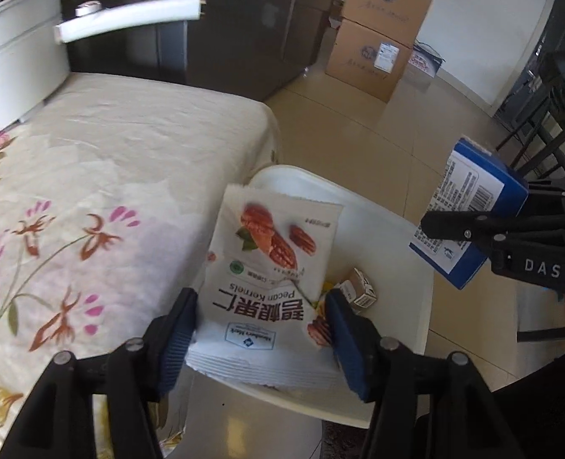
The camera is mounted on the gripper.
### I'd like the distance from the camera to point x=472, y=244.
Estimated at 13.7 cm.

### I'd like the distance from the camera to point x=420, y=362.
Estimated at 6.9 cm.

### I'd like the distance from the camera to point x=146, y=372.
Estimated at 6.1 cm.

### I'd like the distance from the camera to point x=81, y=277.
Estimated at 12.4 cm.

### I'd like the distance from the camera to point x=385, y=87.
Estimated at 96.5 cm.

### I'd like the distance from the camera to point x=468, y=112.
Estimated at 149.6 cm.

